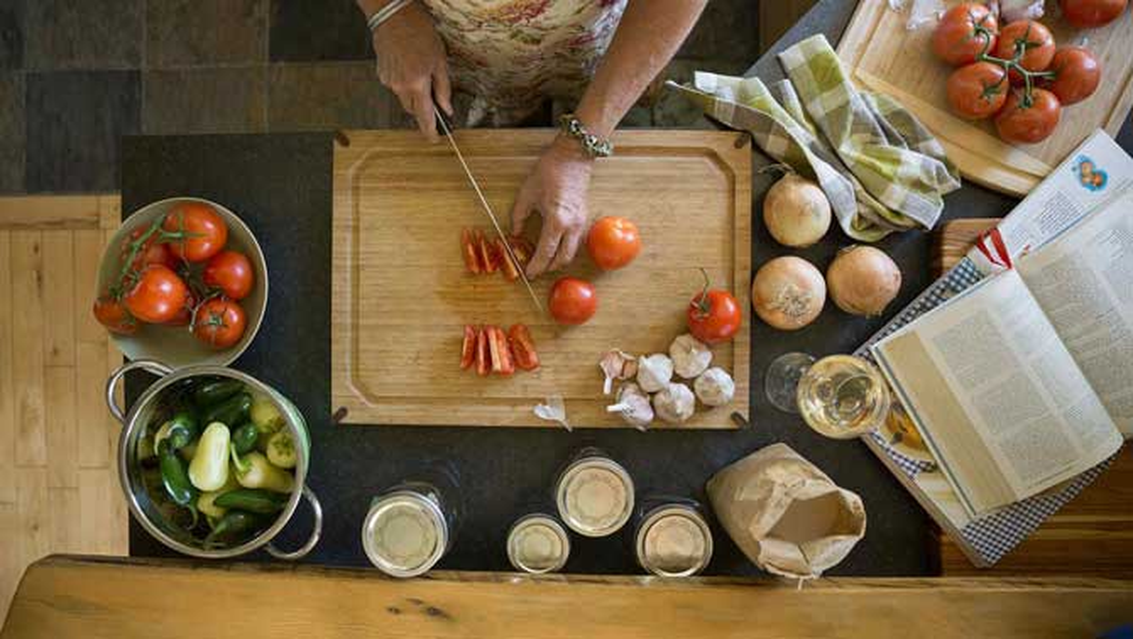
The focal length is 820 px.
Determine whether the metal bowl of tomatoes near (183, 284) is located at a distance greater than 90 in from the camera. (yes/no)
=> no
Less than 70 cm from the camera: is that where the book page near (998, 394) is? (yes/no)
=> no
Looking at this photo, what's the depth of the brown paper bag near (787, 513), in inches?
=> 31.1
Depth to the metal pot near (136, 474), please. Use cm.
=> 81.6
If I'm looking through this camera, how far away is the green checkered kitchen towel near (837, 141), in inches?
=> 36.0
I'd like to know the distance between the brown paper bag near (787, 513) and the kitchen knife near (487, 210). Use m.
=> 0.449
